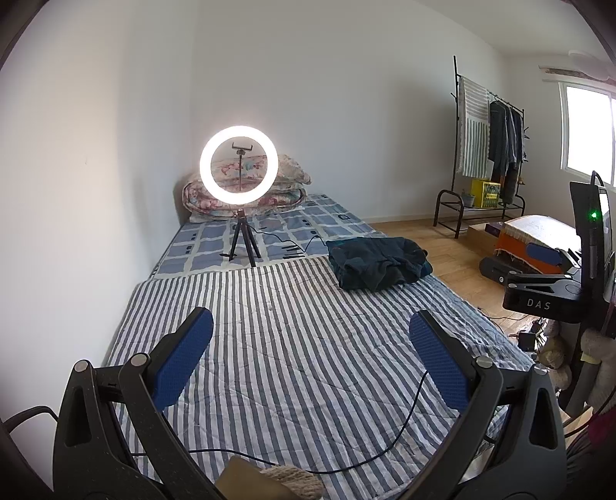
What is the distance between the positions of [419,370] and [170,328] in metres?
0.610

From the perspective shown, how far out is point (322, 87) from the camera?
5.238 ft

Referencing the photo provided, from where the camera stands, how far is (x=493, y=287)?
1.190m

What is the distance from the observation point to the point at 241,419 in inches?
12.50

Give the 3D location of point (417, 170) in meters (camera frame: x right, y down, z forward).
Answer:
(1.103, -0.755, 2.127)

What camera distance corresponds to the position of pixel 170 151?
104.8 centimetres

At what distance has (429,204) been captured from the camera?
232.5 centimetres

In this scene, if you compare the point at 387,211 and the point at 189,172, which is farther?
the point at 387,211

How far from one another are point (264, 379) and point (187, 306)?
34.7 centimetres

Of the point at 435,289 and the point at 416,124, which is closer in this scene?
the point at 435,289

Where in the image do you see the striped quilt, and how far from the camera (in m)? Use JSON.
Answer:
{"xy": [293, 327], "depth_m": 0.555}

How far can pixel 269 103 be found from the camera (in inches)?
61.01

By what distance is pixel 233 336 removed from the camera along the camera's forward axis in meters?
0.514

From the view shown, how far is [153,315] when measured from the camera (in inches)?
22.06

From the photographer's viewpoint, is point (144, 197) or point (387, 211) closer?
point (144, 197)

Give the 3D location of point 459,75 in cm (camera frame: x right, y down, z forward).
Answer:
(145.4, -162.5, 148.3)

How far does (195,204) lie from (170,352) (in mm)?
1331

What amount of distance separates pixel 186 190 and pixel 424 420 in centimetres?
142.3
